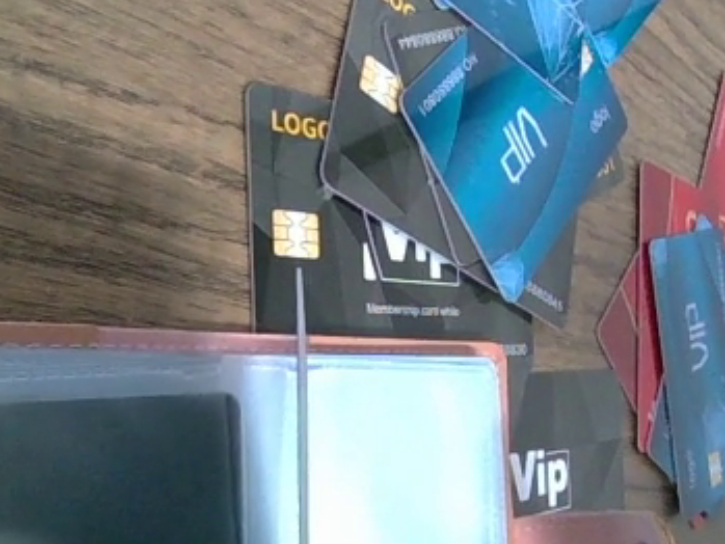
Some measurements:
**Can you tell how far point [622, 13] is from the camera?**
248 mm.

**Work out how far point [208, 439] is from the camera's viewpoint.**
120 mm.

**Is point [339, 140] or point [246, 461] the nearer one?**
Point [246, 461].

**Need depth of point [293, 75] from the camera.**
156 mm.

